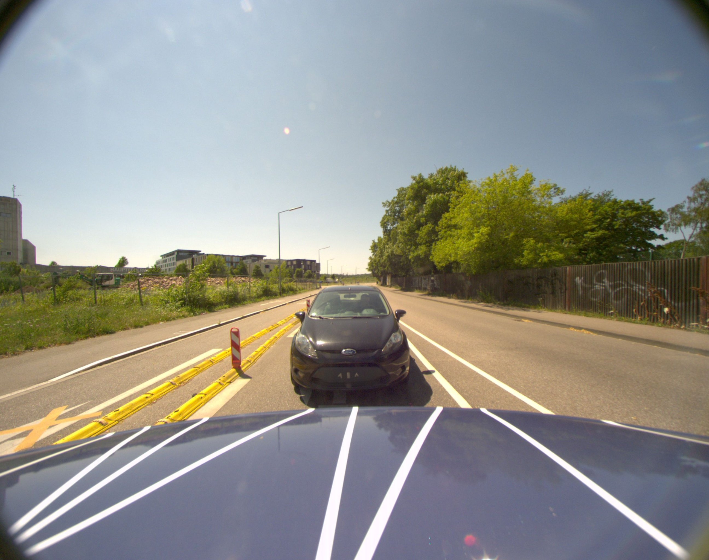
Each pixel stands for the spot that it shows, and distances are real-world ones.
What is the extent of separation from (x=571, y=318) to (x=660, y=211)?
179 ft

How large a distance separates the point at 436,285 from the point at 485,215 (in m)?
11.6

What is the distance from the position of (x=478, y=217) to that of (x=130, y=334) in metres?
16.5

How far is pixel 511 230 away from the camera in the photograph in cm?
1387

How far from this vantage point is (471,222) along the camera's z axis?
47.4ft

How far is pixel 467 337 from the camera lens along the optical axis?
7348 millimetres

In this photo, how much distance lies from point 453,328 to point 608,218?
195 feet

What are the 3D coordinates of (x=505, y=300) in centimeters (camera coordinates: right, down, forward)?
(896, 108, 1493)

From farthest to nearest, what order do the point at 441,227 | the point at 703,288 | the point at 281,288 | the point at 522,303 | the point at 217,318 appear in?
the point at 281,288 → the point at 441,227 → the point at 522,303 → the point at 217,318 → the point at 703,288

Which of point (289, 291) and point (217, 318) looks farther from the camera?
point (289, 291)

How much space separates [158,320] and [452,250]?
582 inches

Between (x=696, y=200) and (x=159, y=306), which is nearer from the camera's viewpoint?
(x=159, y=306)

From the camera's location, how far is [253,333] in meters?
8.39

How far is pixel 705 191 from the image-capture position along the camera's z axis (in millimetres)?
45247

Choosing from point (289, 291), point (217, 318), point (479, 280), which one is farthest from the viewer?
point (289, 291)

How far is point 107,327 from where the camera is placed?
740 cm

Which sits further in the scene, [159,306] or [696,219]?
[696,219]

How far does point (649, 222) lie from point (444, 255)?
53.5 m

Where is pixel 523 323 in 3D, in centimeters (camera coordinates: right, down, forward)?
(680, 164, 1012)

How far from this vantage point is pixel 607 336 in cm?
720

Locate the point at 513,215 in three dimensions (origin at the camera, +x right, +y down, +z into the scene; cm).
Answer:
(891, -383, 1410)

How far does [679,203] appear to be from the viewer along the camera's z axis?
4858 centimetres

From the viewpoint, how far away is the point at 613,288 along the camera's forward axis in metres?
9.13
